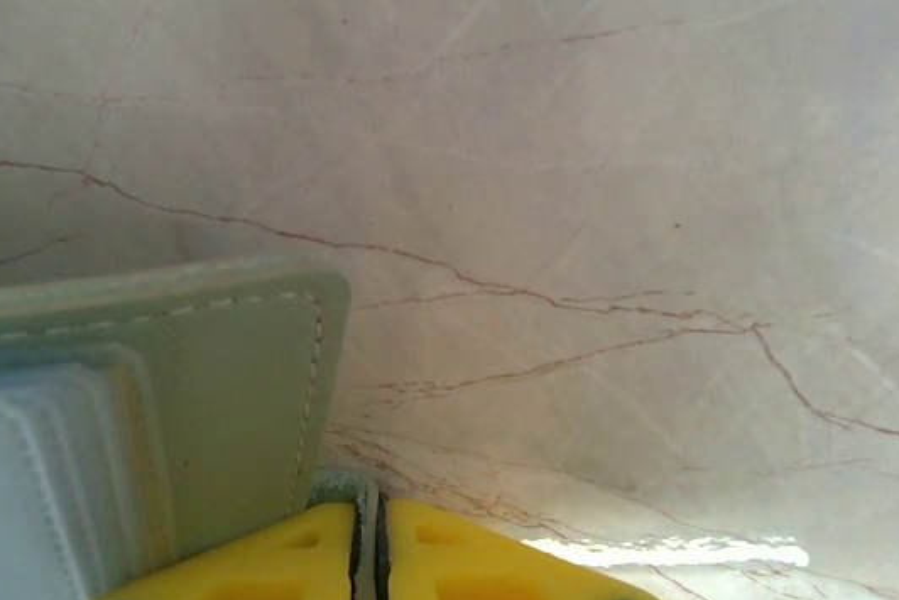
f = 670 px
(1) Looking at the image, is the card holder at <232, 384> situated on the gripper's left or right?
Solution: left
